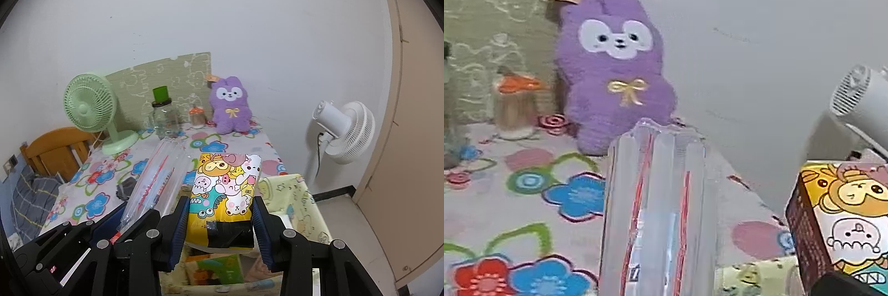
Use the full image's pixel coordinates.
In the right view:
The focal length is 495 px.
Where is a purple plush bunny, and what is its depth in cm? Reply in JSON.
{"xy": [615, 79], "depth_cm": 55.8}
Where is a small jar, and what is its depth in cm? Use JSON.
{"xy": [517, 111], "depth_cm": 58.5}
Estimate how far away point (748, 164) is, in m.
0.845
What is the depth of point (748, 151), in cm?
82.9
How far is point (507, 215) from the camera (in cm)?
46.3
